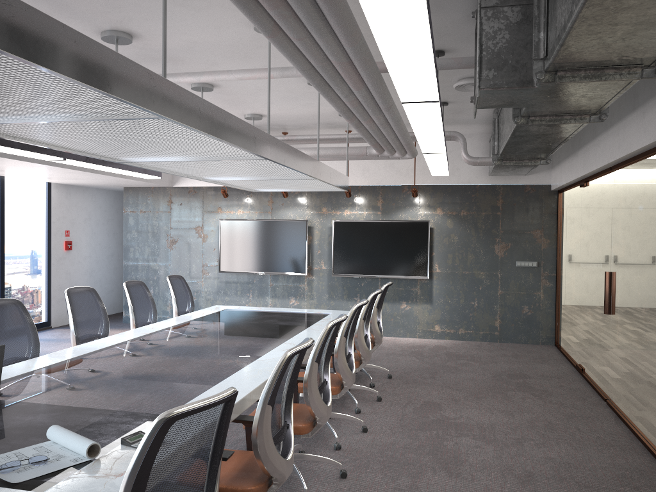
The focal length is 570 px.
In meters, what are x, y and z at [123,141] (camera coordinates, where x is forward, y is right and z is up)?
(3.79, -1.36, 0.69)

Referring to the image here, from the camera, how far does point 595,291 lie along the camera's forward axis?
650 cm

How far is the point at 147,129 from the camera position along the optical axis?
332 centimetres

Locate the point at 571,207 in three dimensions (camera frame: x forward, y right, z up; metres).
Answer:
(7.98, 3.41, 0.54)

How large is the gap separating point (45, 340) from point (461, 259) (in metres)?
6.71

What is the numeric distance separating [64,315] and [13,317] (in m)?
6.25

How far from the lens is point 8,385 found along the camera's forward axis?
140 inches

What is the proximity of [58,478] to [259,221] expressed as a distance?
776 cm

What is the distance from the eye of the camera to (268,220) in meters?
9.83

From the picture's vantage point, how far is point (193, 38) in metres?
4.80

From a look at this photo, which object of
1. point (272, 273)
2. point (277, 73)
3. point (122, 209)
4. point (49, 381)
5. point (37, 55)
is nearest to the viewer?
point (37, 55)

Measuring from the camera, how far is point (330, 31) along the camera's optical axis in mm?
3126

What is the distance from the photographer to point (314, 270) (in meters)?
9.79

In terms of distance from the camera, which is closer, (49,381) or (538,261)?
(49,381)

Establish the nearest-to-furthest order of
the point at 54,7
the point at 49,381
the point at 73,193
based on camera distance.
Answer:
1. the point at 49,381
2. the point at 54,7
3. the point at 73,193

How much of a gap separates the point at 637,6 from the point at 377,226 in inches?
280

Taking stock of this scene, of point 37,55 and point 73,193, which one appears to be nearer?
point 37,55

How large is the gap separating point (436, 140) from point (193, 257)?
682cm

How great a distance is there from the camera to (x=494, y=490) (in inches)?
151

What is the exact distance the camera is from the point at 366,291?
960 cm

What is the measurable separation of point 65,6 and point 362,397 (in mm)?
4440

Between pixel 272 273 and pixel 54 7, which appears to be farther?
pixel 272 273

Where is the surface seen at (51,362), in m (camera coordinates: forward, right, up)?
(4.15, -2.02, -0.85)
